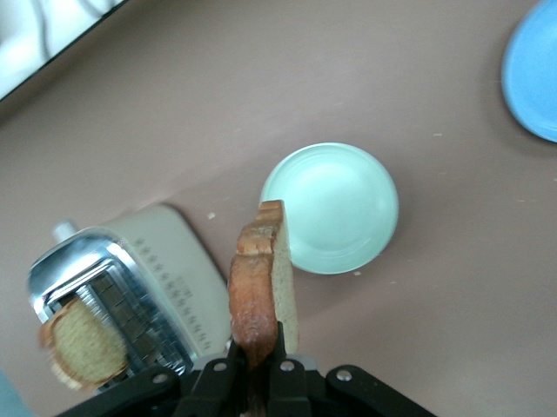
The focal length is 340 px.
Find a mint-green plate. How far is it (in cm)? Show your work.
Position in the image: (337, 191)
Edges: (305, 147), (363, 264)
Size in pixels = √((363 - 305)² + (264 - 147)²) = 131 px
Real size ≈ 19.9 cm
Depth = focal length × real size / size in pixels = 340 × 19.9 / 131 = 51.6 cm
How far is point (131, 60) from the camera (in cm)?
52.2
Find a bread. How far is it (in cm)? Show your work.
Position in the image: (88, 349)
Edges: (56, 313), (107, 381)
Size in pixels = √((107 - 56)² + (381 - 313)²) = 85 px
Real size ≈ 10.0 cm
Depth = focal length × real size / size in pixels = 340 × 10.0 / 85 = 40.0 cm
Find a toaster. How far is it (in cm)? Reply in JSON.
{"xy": [140, 268], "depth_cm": 38.5}
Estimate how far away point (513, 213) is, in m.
0.491
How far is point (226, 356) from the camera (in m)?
0.125
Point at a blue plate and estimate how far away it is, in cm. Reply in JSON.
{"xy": [528, 78], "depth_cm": 43.4}
